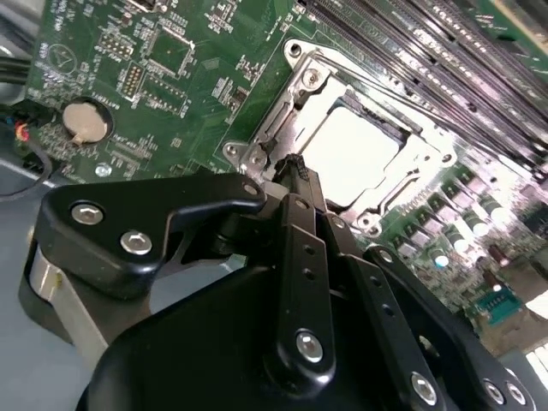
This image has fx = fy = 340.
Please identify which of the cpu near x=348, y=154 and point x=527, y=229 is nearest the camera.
the cpu near x=348, y=154
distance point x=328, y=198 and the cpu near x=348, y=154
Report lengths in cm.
2.6 centimeters
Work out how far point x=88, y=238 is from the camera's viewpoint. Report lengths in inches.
2.7 inches
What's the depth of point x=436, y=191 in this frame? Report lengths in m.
0.184 meters
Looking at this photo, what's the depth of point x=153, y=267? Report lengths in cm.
7.2 centimeters
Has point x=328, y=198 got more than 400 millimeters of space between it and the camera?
no
